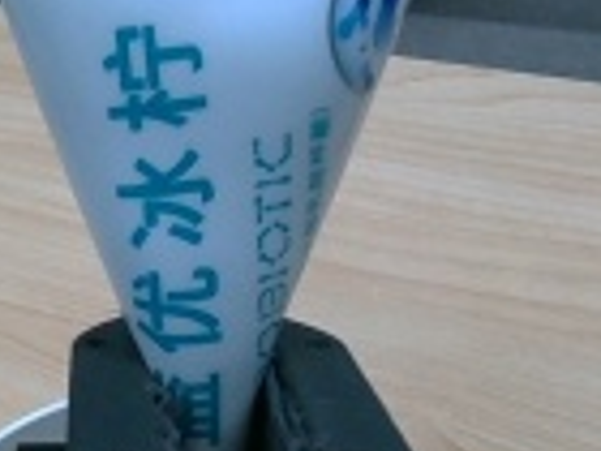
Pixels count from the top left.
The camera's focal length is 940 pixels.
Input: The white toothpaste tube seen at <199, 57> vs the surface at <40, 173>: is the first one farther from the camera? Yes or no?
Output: No
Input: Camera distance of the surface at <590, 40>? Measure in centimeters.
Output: 155.6 cm
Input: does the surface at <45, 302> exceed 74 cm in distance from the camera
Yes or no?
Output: No
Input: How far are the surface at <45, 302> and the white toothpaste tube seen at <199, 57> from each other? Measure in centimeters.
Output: 25.1 cm
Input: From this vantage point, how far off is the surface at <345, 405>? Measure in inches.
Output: 3.4 in
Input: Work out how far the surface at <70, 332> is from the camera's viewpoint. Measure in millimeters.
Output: 293 mm
